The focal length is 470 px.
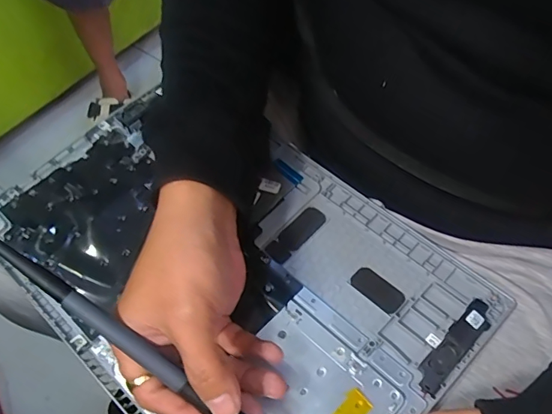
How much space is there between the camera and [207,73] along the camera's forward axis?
32.9 centimetres

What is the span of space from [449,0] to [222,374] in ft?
0.764

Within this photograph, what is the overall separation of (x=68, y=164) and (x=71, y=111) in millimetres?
988

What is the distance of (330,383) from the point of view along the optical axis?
0.297 metres

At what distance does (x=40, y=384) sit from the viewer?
887 millimetres

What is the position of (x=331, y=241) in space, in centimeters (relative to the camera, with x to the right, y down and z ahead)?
(4.3, 2.7, 35.9)

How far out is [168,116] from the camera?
1.041 ft

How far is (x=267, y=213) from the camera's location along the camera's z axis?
37.3cm

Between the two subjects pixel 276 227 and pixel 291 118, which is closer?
pixel 276 227

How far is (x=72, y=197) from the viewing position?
0.397 metres

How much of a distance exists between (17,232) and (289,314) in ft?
0.749

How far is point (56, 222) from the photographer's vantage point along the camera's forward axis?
38.5 centimetres

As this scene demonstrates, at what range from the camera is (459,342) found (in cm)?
30.1

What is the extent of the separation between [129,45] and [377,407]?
138.0 cm

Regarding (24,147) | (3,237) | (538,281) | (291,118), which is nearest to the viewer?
(538,281)

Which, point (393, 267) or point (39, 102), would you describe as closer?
point (393, 267)

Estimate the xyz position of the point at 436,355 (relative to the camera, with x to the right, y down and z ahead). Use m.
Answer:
(0.106, 0.098, 0.298)

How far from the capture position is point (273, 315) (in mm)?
329

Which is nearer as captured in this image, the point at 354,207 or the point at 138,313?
the point at 138,313

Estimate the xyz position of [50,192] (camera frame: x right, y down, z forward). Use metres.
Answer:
(-0.189, -0.011, 0.400)

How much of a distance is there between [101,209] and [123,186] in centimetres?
2.8

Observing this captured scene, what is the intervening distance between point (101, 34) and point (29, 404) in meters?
0.807

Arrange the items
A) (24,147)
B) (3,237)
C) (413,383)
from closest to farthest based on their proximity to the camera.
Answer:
(413,383), (3,237), (24,147)
